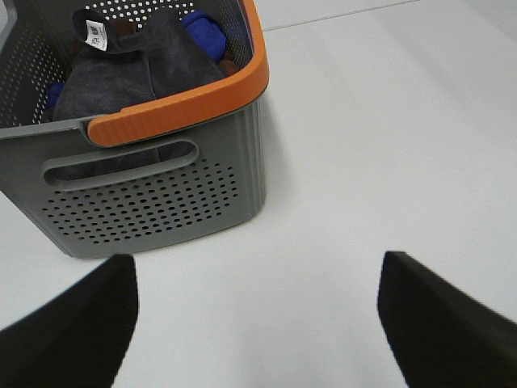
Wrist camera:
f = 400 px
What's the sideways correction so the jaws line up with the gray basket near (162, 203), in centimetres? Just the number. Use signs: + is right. -8.4
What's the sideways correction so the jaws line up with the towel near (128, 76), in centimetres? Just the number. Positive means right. -15.0
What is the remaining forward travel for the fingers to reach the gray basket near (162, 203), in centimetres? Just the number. 23.4
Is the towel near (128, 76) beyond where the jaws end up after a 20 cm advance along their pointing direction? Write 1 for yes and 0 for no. 1
